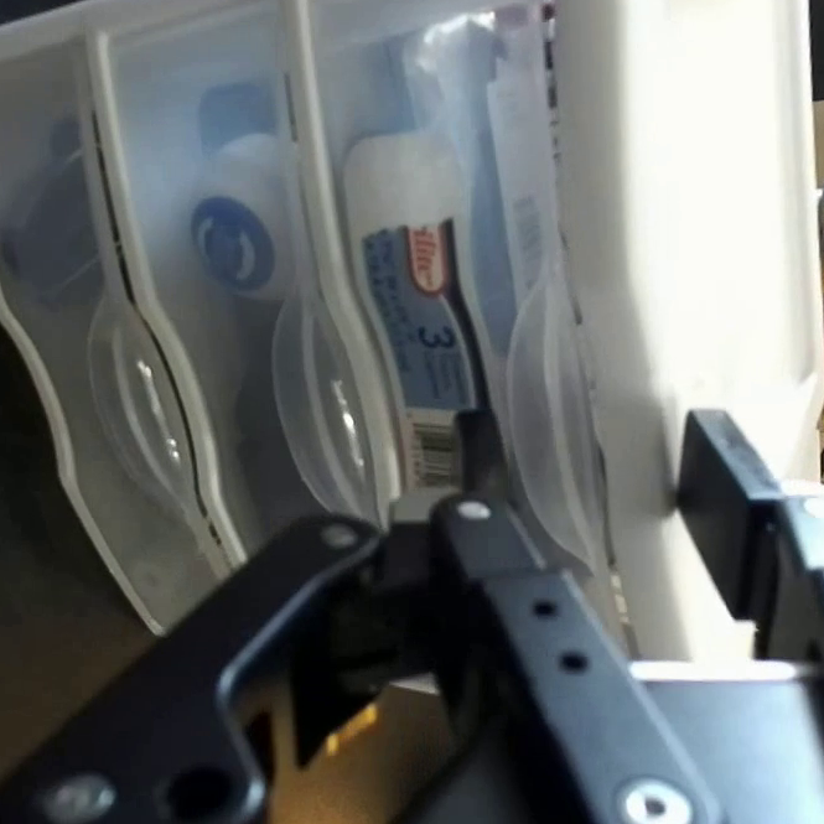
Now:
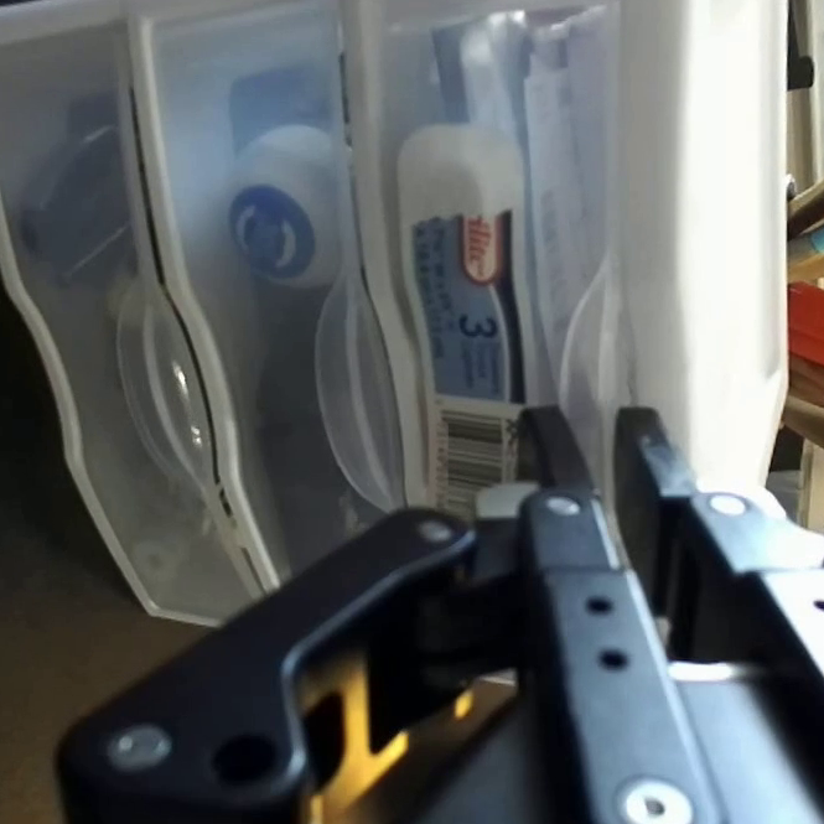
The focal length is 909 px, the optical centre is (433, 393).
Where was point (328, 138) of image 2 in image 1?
[281, 149]
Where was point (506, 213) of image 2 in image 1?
[448, 222]
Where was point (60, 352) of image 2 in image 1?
[49, 372]
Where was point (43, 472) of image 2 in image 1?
[36, 492]
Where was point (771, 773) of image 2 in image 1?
on the gripper
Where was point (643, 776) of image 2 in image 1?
on the gripper
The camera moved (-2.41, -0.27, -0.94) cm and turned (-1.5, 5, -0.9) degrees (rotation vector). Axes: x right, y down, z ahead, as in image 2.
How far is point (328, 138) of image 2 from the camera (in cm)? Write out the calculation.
In image 1: (281, 149)
Lens distortion: small
Without the rotation = (281, 149) rotated by (1.5, -5, 0.9) degrees = (201, 115)
Disparity in x = 201 - 328 = -127 px
Pixels from centre = 201 - 433 = -232 px
Depth = (focal length · move right - pixels from centre · move ahead) / disparity = (909 · (-2.41) - (-232) · (-0.94)) / (-127) = (-2190.69 - 218.08) / (-127) = -2408.77 / (-127) = 19.0 cm
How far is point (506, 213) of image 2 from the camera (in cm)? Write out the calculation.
In image 1: (448, 222)
Lens distortion: small
Without the rotation = (448, 222) rotated by (1.5, -5, 0.9) degrees = (371, 196)
Disparity in x = 371 - 506 = -135 px
Pixels from centre = 371 - 433 = -62 px
Depth = (focal length · move right - pixels from centre · move ahead) / disparity = (909 · (-2.41) - (-62) · (-0.94)) / (-135) = (-2190.69 - 58.28) / (-135) = -2248.97 / (-135) = 16.7 cm
